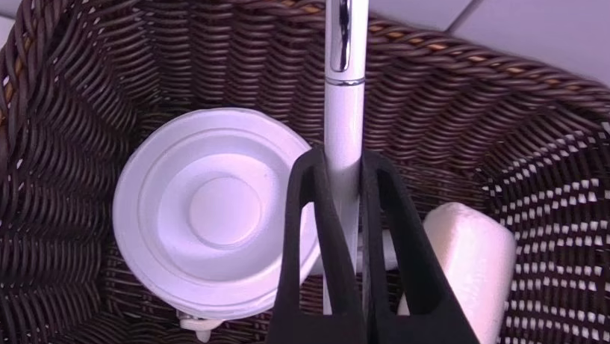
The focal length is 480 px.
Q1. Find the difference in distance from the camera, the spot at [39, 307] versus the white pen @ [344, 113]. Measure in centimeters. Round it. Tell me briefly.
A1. By about 9cm.

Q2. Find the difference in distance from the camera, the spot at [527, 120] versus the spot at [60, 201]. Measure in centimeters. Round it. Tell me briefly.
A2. By about 4cm.

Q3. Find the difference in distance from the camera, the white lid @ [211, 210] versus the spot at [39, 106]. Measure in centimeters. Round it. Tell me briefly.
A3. By about 5cm.

